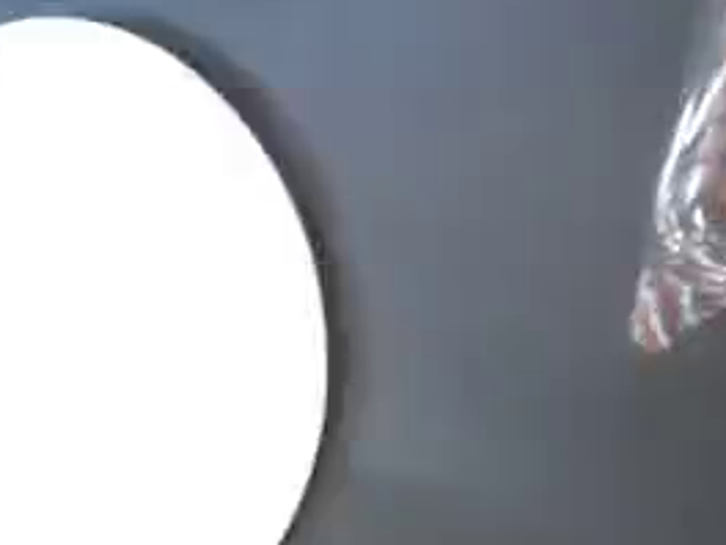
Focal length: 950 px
Prompt: Is the point at [633, 527] or the dish near [83, 317] the nearer one?
[1] the dish near [83, 317]
[2] the point at [633, 527]
Response: [2]

Prompt: What's the depth of the point at [485, 207] in this frame?
[1] 52.9 centimeters
[2] 5.7 centimeters
[3] 25.2 centimeters
[4] 12.0 centimeters
Response: [3]

Prompt: How far is the point at [92, 312] from me, looking through this camera?
[1] 30.8 centimeters
[2] 15.6 centimeters
Response: [1]

Prompt: Depth of the point at [507, 466] from the viewer?
[1] 12.1 centimeters
[2] 25.9 centimeters
[3] 119.8 centimeters
[4] 55.7 centimeters
Response: [2]

Prompt: From this vantage point, how far off is the point at [323, 67]?
[1] 26.4 centimeters
[2] 12.9 centimeters
Response: [1]

Prompt: Along the viewing direction, how far away is the point at [34, 378]?
[1] 59.6 centimeters
[2] 32.3 centimeters
[3] 9.5 centimeters
[4] 17.5 centimeters
Response: [2]

Prompt: Find the distance between the point at [367, 180] and the camera.
[1] 26.4 centimeters
[2] 12.9 centimeters
Response: [1]

